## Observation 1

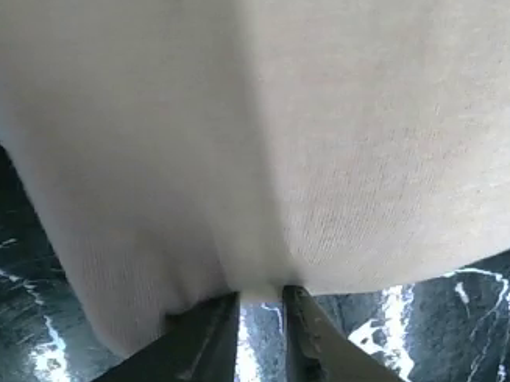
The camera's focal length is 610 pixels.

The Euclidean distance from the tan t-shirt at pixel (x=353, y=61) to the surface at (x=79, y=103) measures 58 mm.
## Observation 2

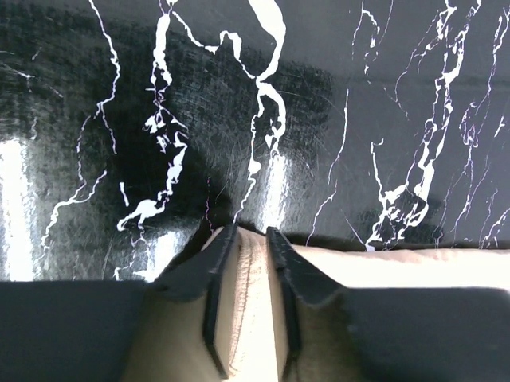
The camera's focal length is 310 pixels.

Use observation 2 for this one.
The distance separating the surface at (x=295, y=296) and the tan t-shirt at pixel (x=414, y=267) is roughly 202 mm.
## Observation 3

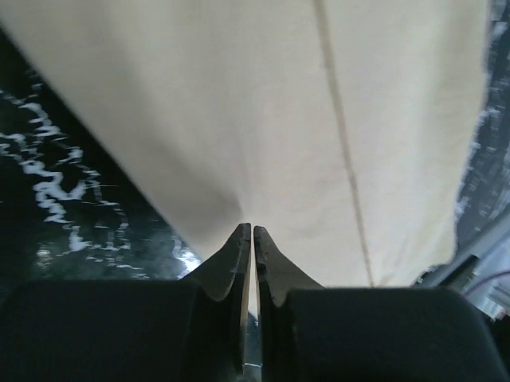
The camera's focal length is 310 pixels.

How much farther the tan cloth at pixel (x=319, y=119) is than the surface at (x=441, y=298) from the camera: 128 mm.
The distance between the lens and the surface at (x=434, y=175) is 263 mm.
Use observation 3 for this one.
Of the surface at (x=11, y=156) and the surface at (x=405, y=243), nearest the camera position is the surface at (x=11, y=156).
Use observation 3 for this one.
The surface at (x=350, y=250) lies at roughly 241 mm from the camera.
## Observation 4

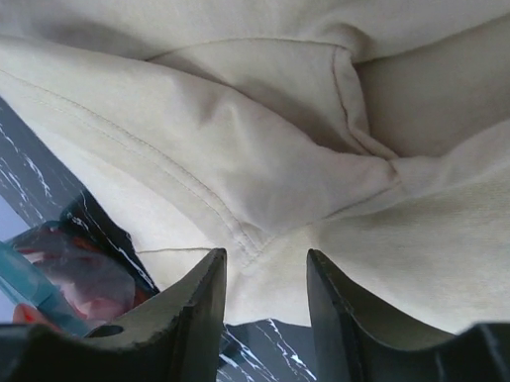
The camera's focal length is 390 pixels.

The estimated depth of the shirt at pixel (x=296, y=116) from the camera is 137 mm.
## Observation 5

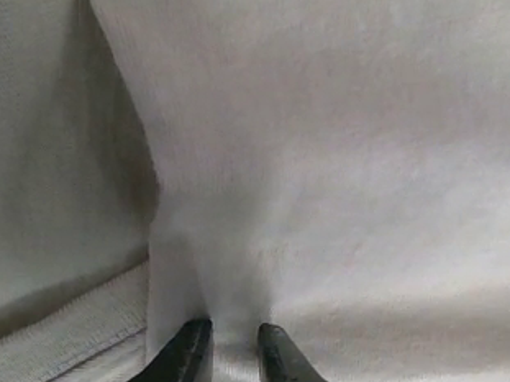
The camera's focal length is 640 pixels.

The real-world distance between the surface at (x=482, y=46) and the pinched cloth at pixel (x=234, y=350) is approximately 85 mm.
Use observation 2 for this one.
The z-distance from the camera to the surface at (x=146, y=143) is 135 mm.
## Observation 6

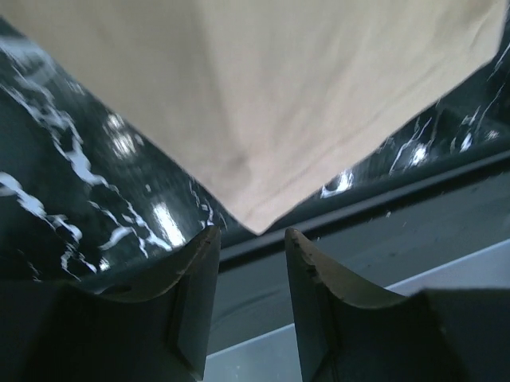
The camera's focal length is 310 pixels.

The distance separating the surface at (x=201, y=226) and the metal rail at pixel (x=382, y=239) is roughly 164 mm.
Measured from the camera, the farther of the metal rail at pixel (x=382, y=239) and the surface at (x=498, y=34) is the metal rail at pixel (x=382, y=239).
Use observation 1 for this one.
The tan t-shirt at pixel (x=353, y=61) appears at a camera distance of 132 mm.
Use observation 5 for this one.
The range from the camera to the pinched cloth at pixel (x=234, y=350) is 150 mm.
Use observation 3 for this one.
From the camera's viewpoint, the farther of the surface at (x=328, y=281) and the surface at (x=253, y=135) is the surface at (x=328, y=281).
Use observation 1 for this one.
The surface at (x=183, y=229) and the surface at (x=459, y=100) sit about 71 mm from each other.
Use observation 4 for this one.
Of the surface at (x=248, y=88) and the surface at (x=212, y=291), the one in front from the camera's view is the surface at (x=212, y=291).
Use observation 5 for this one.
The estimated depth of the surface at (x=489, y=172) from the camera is 139 mm.
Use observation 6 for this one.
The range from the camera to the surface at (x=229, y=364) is 340 mm.
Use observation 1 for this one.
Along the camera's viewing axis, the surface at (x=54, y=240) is 132 mm out.
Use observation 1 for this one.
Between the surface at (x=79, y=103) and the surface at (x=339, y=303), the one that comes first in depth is the surface at (x=79, y=103).
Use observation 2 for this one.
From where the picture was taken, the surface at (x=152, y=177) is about 141 mm away.
